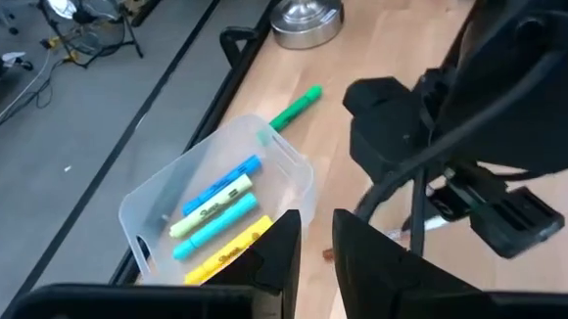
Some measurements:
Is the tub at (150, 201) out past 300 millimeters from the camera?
Yes
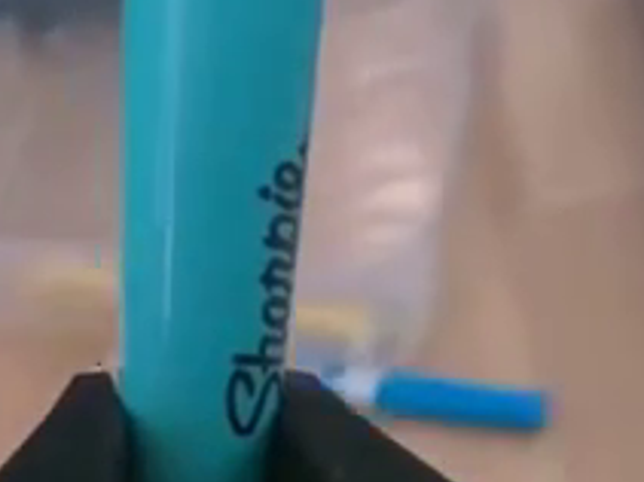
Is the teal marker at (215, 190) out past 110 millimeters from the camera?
No
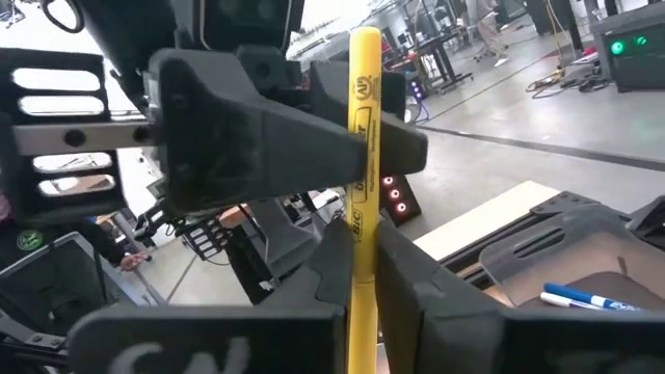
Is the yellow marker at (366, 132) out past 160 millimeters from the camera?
No
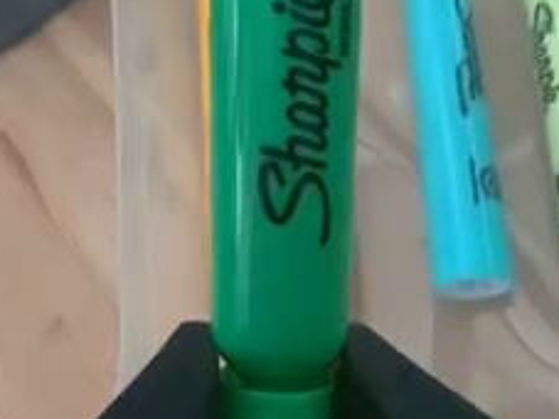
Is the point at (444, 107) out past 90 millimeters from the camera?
Yes
